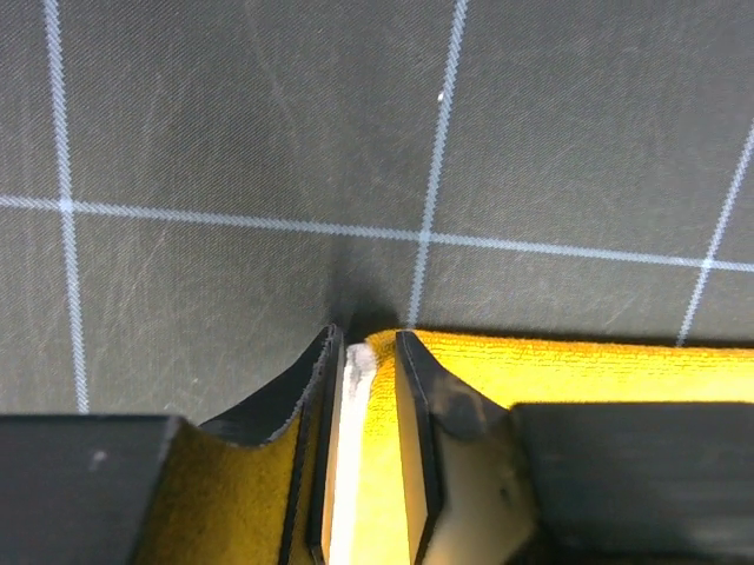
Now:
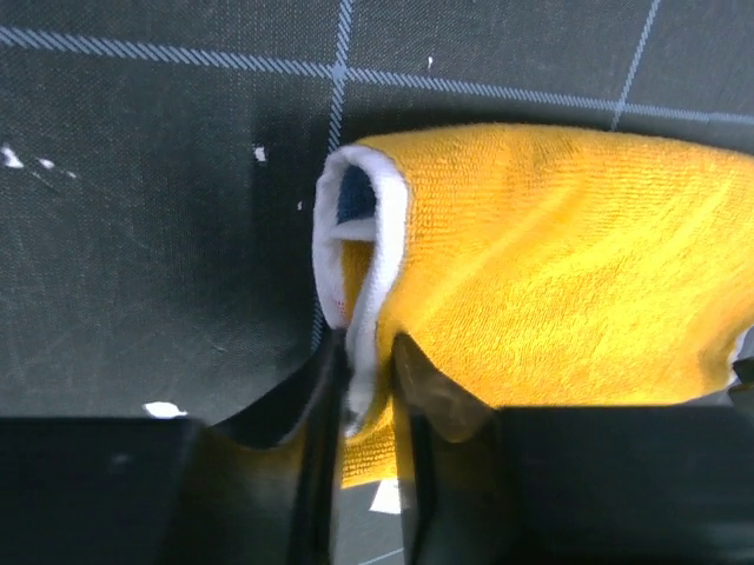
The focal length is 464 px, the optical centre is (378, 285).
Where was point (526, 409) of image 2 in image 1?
on the gripper
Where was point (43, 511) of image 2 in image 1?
on the gripper
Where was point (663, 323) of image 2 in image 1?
out of view
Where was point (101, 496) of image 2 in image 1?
on the gripper
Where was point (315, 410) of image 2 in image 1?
on the gripper
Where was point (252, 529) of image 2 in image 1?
on the gripper
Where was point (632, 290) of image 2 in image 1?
out of view
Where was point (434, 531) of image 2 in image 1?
on the gripper
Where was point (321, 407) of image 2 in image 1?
on the gripper
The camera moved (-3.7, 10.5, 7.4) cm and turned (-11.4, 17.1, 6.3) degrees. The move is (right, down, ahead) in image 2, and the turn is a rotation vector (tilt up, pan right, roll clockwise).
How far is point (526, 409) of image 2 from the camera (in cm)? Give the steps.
In image 1: it moves with the camera, so can't triangulate
Estimated depth ≈ 3.5 cm
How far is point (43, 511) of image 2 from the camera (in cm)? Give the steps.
In image 1: it moves with the camera, so can't triangulate
Estimated depth ≈ 3.0 cm
